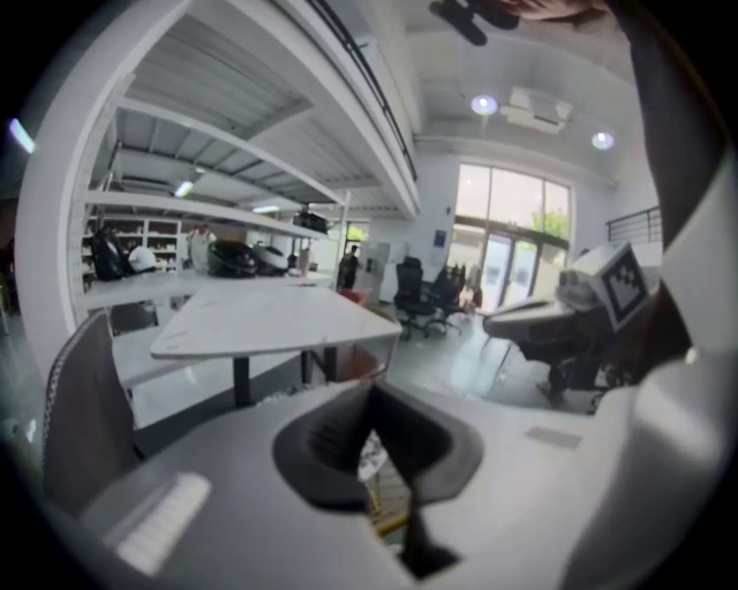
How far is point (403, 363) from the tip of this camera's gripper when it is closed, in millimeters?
1948

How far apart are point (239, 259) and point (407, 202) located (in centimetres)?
347.3

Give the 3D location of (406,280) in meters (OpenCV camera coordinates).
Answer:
(0.546, -0.222, 2.603)

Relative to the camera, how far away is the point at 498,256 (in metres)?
3.737

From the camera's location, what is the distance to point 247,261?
1.032 m

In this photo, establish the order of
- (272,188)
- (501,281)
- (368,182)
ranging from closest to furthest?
(272,188)
(368,182)
(501,281)

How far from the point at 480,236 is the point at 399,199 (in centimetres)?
229.6

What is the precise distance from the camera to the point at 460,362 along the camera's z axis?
6.517 feet

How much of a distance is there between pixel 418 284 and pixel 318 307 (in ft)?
7.068

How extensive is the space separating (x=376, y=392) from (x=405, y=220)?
15.882ft

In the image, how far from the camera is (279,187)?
1392mm

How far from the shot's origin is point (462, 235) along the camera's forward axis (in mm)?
3997

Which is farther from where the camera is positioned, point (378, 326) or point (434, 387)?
point (434, 387)

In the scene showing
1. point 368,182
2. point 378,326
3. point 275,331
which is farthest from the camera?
point 368,182

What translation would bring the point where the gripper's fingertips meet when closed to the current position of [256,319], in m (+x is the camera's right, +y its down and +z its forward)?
(-0.348, 0.021, 0.353)

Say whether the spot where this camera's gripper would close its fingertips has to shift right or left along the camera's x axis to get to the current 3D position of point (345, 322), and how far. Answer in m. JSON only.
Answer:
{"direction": "left", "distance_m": 0.094}

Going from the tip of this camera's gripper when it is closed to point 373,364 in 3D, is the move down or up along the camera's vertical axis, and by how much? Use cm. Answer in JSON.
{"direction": "down", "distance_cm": 35.7}

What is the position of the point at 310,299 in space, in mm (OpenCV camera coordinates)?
(-291, 19, 820)

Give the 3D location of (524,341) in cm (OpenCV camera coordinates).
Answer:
(16.5, 5.0, 14.8)

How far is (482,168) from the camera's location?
11.570ft

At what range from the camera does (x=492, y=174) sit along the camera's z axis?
3.451 m

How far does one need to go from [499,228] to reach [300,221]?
4.517 meters

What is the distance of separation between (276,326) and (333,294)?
57.2cm

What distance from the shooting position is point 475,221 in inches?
150.30

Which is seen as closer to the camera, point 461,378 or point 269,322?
point 269,322

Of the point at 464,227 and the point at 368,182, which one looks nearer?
the point at 368,182

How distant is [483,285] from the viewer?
155.59 inches
